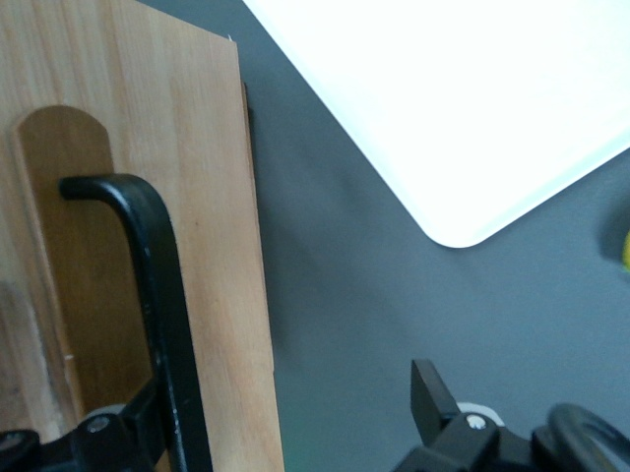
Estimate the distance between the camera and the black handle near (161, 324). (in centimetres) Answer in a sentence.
It's about 11.3cm away.
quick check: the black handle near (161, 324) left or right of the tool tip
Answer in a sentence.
It's left for the black handle near (161, 324).
